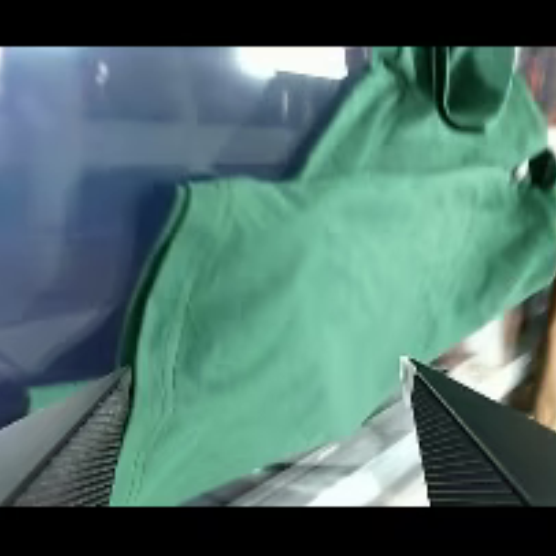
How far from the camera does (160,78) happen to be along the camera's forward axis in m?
0.312

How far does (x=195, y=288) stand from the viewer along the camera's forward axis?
35.6 cm

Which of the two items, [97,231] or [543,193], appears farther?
[543,193]

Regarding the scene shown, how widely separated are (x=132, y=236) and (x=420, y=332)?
0.339m

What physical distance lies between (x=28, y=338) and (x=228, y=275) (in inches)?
4.84

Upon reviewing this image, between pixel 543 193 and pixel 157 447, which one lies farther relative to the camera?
pixel 543 193

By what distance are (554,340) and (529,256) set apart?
0.288 m

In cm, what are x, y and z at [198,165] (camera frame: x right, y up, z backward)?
(-4.1, 5.9, -34.3)

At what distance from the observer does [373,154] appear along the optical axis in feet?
1.526

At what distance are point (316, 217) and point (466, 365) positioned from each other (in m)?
0.377

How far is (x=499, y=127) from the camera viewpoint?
596 millimetres

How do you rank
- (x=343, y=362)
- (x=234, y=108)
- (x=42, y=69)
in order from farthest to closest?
(x=343, y=362) > (x=234, y=108) > (x=42, y=69)

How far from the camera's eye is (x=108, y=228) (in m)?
0.305

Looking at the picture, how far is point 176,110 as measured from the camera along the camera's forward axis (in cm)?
32.4

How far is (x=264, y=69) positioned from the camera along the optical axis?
0.367 meters

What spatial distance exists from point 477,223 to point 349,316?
0.196 meters

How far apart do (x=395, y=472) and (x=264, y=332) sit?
29.1cm

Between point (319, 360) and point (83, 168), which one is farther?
point (319, 360)

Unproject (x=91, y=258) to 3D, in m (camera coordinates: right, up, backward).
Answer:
(-0.086, 0.009, -0.301)

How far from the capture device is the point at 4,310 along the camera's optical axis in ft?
0.891

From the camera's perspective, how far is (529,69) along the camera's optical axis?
2.204 ft

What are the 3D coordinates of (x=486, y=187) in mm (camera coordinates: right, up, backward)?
(187, 81, -596)

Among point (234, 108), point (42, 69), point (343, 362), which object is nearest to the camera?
point (42, 69)
